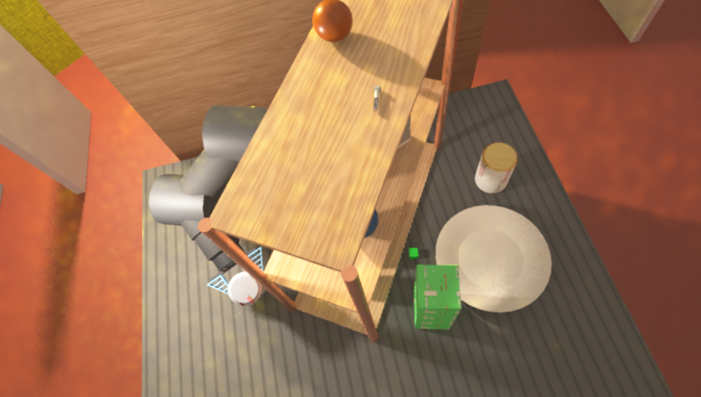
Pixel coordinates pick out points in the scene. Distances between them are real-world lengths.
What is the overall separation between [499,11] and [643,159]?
1071 millimetres

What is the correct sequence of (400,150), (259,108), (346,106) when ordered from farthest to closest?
(400,150) → (259,108) → (346,106)

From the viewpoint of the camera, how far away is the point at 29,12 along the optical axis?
219.7 cm

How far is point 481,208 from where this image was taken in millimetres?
962

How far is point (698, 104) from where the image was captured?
1.932 metres

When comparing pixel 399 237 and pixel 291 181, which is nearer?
pixel 291 181

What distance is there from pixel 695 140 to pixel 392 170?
1792 mm

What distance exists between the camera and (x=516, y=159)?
35.81 inches

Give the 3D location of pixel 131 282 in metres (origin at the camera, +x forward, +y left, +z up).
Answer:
(1.844, 0.949, -0.364)

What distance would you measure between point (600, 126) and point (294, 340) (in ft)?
5.698

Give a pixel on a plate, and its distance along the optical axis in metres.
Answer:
(495, 257), 0.928 metres

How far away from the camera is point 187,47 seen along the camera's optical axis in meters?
1.065

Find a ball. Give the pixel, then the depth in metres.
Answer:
(332, 20), 0.577 metres

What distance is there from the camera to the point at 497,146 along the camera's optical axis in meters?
0.927

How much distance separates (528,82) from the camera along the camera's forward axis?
82.13 inches

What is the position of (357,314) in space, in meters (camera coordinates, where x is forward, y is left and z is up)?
(0.900, -0.014, -0.244)

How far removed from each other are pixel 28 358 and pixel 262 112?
173.8 centimetres

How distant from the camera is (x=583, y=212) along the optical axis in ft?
5.797

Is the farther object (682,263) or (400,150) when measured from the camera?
(682,263)

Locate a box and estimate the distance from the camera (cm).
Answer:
[436,296], 70.7 cm

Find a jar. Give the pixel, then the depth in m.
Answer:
[244, 289], 0.789 m
